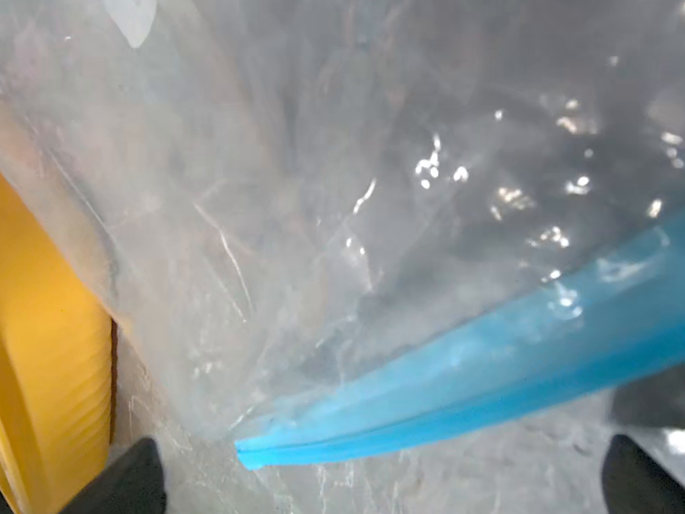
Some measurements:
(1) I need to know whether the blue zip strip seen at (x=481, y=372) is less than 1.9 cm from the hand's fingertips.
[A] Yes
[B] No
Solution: [B]
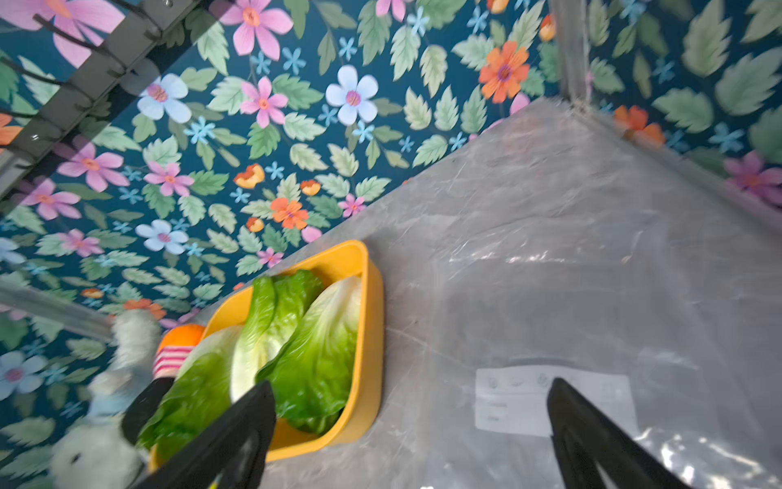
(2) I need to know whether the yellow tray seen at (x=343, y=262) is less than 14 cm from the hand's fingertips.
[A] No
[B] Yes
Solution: [A]
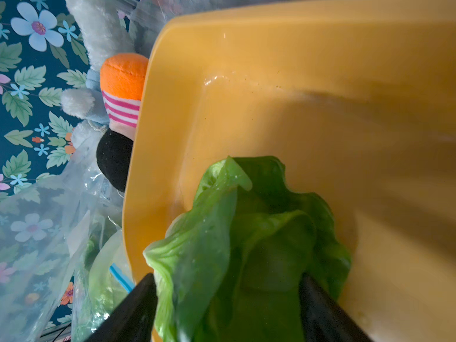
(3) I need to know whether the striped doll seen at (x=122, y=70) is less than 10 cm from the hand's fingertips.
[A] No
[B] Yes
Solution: [A]
